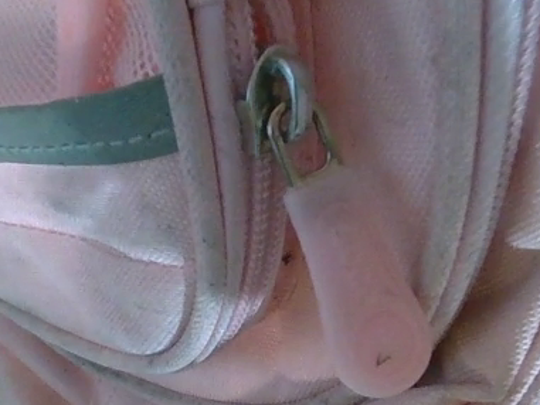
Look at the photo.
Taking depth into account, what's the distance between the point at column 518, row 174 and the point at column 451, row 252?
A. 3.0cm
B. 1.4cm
B
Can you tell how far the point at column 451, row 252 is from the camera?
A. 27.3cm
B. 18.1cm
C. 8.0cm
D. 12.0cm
C
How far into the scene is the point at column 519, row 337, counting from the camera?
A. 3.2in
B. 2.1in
A
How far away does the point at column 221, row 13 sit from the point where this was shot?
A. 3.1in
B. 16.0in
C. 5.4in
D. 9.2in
A
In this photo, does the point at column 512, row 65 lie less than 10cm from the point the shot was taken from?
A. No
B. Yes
B
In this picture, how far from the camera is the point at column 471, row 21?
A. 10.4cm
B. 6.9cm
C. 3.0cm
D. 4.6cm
B
